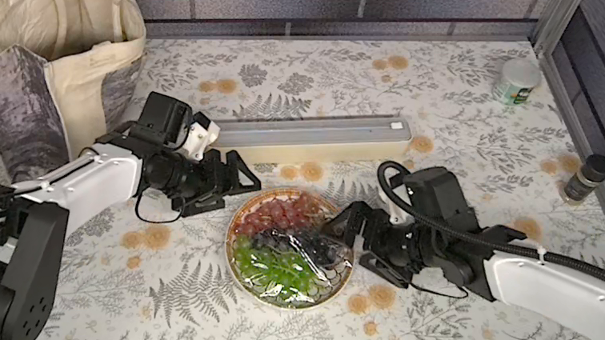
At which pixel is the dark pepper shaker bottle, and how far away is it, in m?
(598, 166), 0.918 m
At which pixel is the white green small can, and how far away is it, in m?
(519, 77), 1.085 m
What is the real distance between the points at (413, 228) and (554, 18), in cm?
69.0
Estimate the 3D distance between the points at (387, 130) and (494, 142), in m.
0.217
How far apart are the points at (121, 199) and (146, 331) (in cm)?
28.6
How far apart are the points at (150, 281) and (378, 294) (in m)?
0.353
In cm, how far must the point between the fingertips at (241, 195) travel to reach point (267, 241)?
8.1
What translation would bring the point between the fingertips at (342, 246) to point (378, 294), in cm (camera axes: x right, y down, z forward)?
5.7, 7.7, 0.8
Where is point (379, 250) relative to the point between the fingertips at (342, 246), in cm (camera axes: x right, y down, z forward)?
3.4, -2.0, -9.7
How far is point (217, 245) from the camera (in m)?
0.942
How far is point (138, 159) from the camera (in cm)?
68.1
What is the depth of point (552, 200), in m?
0.996
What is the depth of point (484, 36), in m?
1.280
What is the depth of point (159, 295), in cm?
89.4
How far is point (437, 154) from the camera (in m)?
1.060
